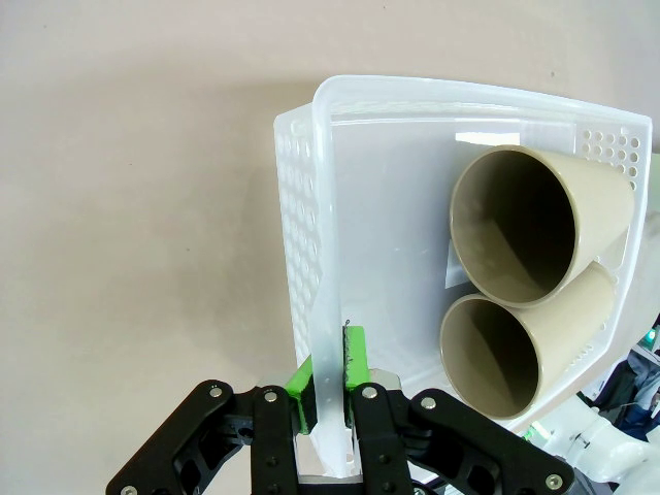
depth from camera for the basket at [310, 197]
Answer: Roughly 11.8cm
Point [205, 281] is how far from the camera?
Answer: Roughly 19.6cm
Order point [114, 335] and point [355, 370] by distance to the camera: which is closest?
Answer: Point [355, 370]
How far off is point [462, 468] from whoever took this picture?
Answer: Roughly 8.9cm
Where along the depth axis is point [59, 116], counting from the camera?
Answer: Roughly 14.1cm
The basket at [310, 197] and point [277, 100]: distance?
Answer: Roughly 8.8cm
